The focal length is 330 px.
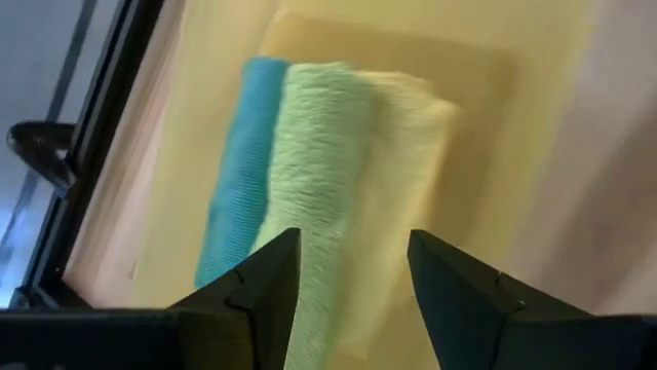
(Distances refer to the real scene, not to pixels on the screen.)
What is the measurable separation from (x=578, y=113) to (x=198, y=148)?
0.784 feet

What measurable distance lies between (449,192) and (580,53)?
0.310 ft

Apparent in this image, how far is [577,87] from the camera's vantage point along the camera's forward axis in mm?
167

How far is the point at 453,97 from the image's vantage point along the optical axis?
18.7cm

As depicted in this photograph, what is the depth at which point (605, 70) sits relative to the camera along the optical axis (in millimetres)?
163

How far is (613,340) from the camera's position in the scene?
0.040 metres

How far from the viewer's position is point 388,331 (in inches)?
8.11

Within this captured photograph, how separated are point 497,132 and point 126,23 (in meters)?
0.280

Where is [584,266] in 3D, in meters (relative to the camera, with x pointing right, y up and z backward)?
(0.132, -0.041, -0.171)

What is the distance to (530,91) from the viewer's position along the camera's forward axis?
0.572ft

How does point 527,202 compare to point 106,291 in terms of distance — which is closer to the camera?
point 527,202

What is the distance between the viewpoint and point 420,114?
0.517ft

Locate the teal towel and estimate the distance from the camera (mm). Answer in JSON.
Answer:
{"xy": [238, 176], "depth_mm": 185}

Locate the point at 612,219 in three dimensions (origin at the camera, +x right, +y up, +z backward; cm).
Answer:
(14.2, -1.5, -16.6)

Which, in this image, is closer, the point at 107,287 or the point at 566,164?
the point at 566,164

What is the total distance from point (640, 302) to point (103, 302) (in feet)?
1.248

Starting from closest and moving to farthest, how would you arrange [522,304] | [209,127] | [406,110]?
[522,304] → [406,110] → [209,127]

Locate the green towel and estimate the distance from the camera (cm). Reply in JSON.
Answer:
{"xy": [319, 154], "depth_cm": 15.8}

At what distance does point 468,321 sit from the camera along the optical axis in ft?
0.235

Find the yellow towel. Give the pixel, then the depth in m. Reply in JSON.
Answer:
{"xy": [412, 154], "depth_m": 0.162}
